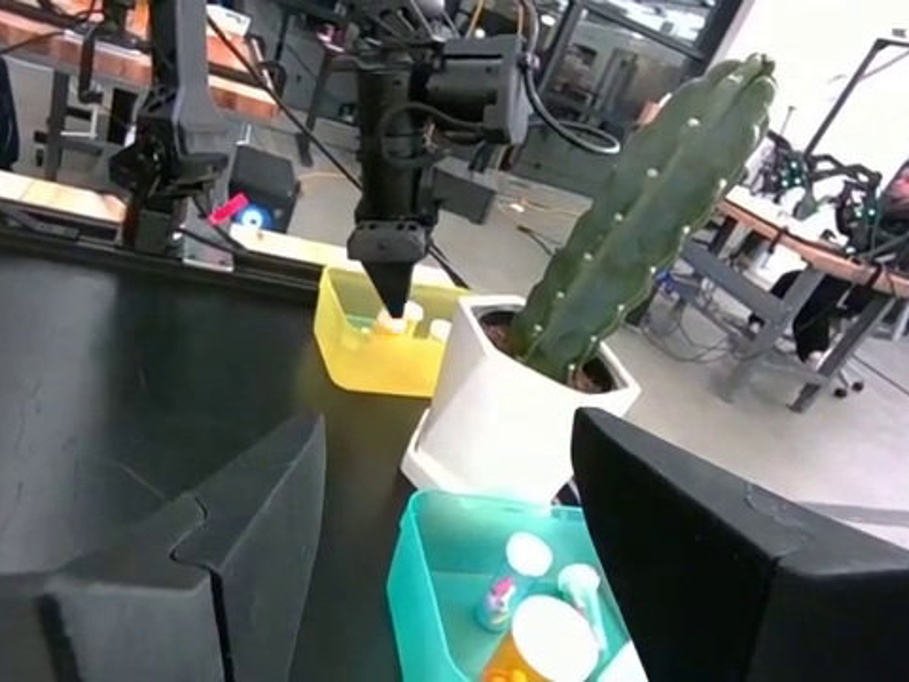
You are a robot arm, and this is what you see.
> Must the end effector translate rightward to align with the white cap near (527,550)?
yes
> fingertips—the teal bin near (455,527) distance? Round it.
30 cm
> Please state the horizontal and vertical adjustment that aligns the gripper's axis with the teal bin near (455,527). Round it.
right 2 cm, then down 19 cm
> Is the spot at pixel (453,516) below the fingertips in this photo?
yes
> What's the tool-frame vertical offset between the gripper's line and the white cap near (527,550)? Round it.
down 19 cm
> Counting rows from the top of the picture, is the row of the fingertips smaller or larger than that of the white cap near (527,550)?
smaller
